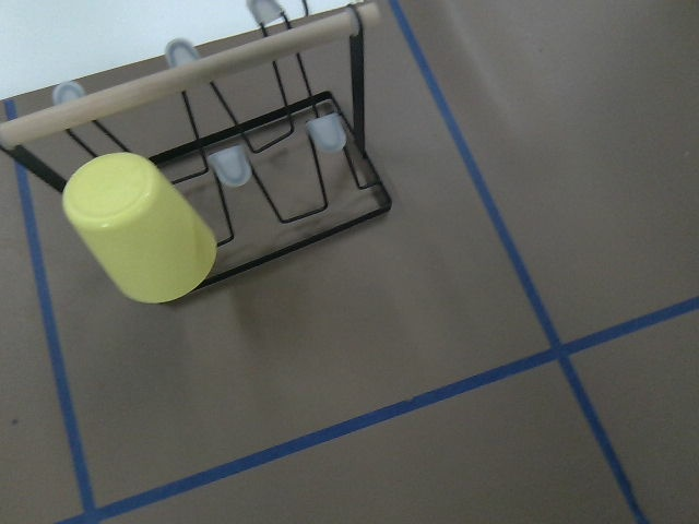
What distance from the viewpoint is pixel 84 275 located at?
44.8 centimetres

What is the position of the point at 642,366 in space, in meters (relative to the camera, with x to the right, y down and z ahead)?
(0.246, 0.086, 0.424)

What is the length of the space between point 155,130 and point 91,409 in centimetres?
26.1

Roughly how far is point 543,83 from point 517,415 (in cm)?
31.8

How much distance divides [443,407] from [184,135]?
345mm

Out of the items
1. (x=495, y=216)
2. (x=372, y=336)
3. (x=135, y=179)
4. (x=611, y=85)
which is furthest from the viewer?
(x=611, y=85)

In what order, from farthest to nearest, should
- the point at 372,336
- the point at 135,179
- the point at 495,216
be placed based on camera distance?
the point at 495,216, the point at 372,336, the point at 135,179

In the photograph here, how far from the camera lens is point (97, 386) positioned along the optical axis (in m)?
0.422

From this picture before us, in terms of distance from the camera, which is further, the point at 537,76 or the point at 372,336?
the point at 537,76

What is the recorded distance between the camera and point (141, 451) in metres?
0.409

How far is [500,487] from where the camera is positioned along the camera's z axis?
15.72 inches

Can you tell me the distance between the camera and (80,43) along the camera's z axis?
2.091 feet

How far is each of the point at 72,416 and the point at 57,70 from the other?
17.43 inches

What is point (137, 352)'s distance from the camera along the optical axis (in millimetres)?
430

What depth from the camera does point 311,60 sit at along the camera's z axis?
50.9 cm

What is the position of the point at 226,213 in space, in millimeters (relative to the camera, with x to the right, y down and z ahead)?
(-112, -46, 461)

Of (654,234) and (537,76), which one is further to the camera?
(537,76)

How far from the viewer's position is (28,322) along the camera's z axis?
43.8 centimetres

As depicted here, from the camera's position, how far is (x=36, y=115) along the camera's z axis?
0.291m

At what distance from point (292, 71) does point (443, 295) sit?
26.8 centimetres

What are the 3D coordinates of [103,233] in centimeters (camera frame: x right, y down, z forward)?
(-14.0, -1.8, 28.7)

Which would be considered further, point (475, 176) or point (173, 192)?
point (475, 176)

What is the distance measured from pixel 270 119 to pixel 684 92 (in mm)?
407
